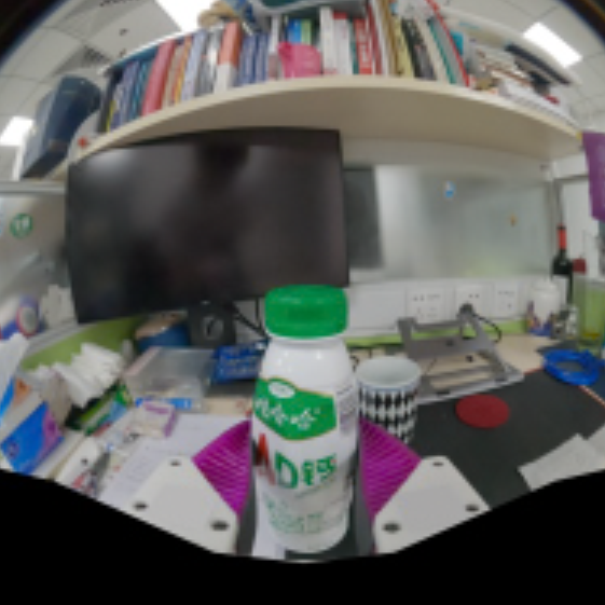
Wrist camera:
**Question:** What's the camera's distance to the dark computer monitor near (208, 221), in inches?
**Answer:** Somewhere near 18.4 in.

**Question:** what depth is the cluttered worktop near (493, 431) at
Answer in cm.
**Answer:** Its depth is about 27.5 cm.

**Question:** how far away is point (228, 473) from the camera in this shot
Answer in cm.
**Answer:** I'd say 8.8 cm.

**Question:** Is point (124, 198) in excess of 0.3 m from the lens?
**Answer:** yes

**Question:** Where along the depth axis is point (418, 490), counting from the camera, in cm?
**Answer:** 7.2 cm, roughly.

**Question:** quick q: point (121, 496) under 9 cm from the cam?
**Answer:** no

